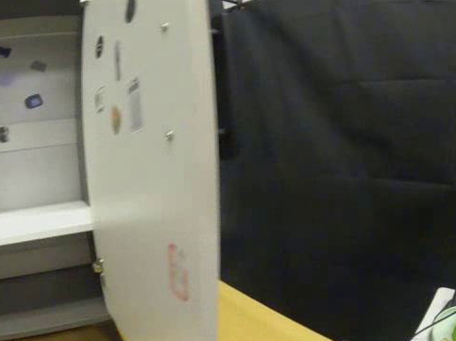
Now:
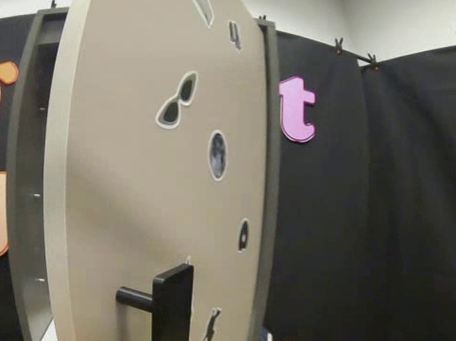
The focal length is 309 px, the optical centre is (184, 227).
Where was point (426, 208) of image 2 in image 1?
[292, 117]
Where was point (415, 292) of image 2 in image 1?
[298, 197]
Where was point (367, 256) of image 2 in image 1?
[244, 173]
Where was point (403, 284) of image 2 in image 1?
[284, 191]
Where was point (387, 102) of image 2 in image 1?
[251, 33]
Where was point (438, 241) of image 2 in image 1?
[310, 145]
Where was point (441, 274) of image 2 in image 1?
[320, 175]
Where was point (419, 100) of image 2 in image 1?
[279, 27]
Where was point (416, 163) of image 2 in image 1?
[278, 79]
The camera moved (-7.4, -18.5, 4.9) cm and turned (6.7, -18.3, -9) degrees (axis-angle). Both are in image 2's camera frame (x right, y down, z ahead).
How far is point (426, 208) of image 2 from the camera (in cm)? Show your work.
In image 1: (292, 117)
Lens distortion: too large to triangulate
Depth ≈ 84.3 cm
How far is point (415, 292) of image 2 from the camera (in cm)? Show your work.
In image 1: (298, 197)
Lens distortion: too large to triangulate
Depth ≈ 86.4 cm
